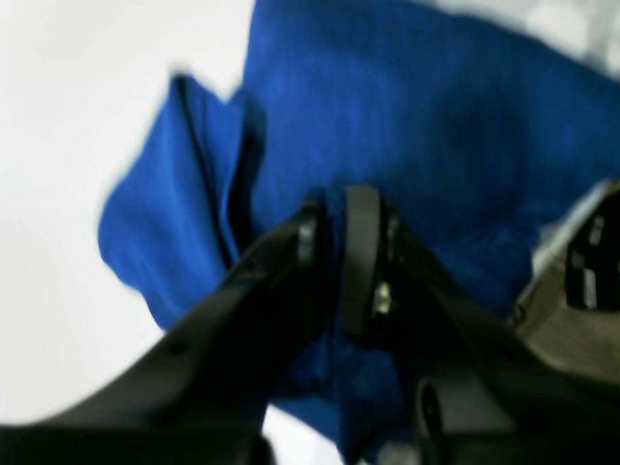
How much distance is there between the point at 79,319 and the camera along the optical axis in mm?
183

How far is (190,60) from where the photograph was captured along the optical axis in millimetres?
208

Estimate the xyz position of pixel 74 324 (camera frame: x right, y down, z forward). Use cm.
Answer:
(-11.3, 4.5, 18.3)

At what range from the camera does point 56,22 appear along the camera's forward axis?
24.0 centimetres

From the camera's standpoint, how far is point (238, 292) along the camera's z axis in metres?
0.079

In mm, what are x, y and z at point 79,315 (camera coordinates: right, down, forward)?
(-111, 41, 184)

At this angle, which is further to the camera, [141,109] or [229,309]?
[141,109]

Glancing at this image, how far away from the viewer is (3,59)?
0.242 m

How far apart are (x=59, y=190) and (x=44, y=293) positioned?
2.18 inches

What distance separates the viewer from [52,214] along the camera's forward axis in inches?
7.96

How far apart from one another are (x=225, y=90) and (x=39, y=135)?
4.44 inches

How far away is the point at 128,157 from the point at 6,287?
0.298 feet

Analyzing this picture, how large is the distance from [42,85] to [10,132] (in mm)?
34

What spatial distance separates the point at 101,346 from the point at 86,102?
5.42 inches

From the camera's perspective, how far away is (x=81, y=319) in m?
0.183

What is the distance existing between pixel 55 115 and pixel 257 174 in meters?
0.144

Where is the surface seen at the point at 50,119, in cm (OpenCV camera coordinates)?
(-14.8, -6.5, 22.0)

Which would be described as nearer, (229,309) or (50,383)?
(229,309)

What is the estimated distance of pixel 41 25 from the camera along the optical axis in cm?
24.2

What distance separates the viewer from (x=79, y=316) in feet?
0.602

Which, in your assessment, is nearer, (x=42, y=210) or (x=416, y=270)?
(x=416, y=270)
